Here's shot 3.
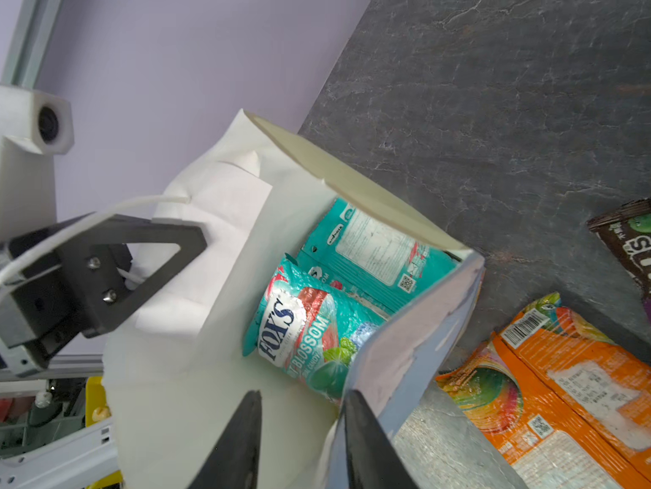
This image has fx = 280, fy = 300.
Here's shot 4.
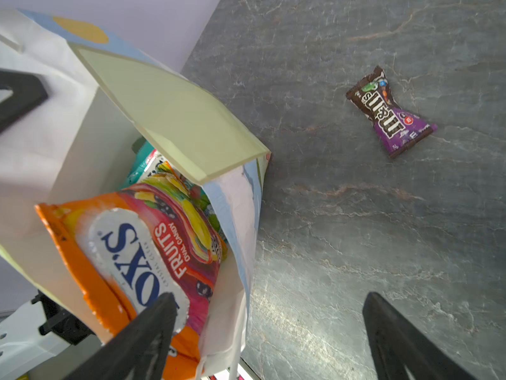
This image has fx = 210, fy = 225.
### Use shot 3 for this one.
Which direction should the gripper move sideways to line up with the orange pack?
Right.

